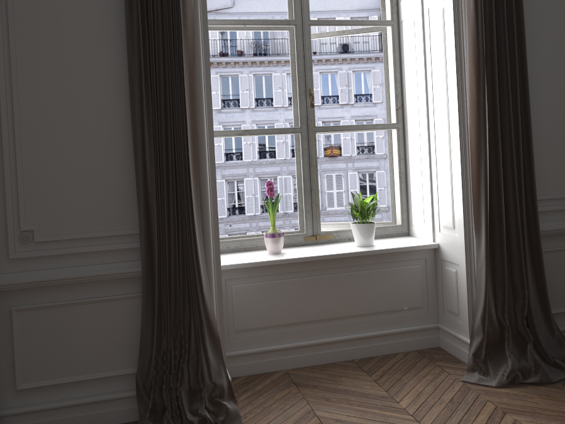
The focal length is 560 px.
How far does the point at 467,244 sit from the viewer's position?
11.2ft

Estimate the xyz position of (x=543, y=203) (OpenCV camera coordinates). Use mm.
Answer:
(1639, -56, 3524)

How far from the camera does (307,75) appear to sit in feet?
12.3

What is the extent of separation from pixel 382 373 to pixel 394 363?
0.16 meters

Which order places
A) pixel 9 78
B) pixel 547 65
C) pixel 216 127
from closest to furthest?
pixel 9 78 < pixel 547 65 < pixel 216 127

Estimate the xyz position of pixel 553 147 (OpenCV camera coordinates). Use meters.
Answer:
(1.71, -0.41, 3.51)

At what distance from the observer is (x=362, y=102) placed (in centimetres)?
675

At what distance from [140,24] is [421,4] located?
1.89 meters

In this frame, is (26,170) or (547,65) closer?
(26,170)

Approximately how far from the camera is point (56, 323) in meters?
2.85

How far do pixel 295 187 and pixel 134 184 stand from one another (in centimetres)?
400

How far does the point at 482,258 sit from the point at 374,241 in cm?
72

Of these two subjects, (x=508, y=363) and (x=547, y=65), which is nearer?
(x=508, y=363)

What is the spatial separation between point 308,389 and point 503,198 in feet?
5.12

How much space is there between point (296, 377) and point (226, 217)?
3.40 meters

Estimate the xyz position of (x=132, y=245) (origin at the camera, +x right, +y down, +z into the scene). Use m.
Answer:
(-0.78, 0.17, 2.90)

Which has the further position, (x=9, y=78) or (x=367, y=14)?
(x=367, y=14)

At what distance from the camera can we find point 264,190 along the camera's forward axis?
6698mm

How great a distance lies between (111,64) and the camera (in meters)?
2.79

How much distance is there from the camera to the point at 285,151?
22.0 ft

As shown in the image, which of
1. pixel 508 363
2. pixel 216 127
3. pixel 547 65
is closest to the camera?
pixel 508 363

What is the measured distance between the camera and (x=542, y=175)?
3.50m

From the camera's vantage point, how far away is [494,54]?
3174mm
